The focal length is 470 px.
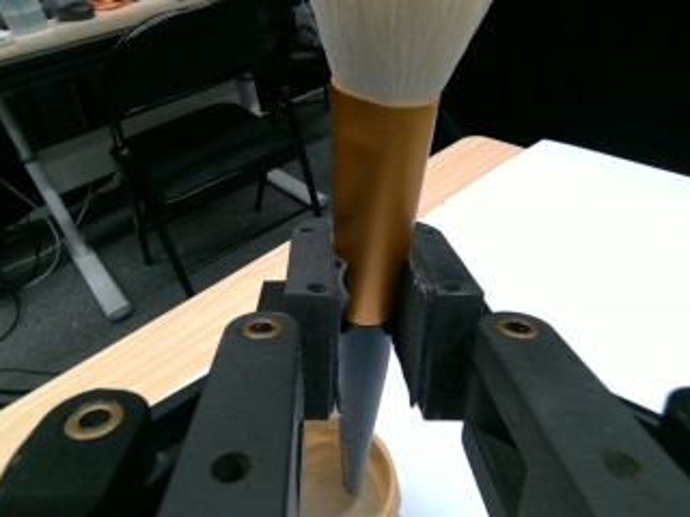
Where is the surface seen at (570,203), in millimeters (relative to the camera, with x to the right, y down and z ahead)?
(223, -54, 468)

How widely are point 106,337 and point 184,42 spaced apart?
2.727 feet

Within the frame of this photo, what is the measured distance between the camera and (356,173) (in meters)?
0.083

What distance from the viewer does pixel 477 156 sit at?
1.960 ft

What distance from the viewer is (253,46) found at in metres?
1.009

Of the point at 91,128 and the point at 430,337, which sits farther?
the point at 91,128

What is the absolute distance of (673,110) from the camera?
0.789 metres

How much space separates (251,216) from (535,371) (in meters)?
1.639

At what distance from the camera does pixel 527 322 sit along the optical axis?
0.078m

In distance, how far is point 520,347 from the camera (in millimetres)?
71

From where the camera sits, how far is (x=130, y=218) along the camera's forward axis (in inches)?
67.74

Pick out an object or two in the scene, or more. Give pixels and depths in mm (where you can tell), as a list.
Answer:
- cup (371, 487)
- brush (382, 184): 83 mm

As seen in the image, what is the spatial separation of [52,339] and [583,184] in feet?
4.471

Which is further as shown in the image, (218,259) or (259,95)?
(259,95)

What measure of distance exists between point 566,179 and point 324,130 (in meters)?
1.750

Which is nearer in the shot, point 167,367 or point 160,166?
point 167,367

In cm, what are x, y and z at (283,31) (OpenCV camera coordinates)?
(-14.0, -51.4, 105.1)

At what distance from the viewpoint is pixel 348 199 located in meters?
0.087
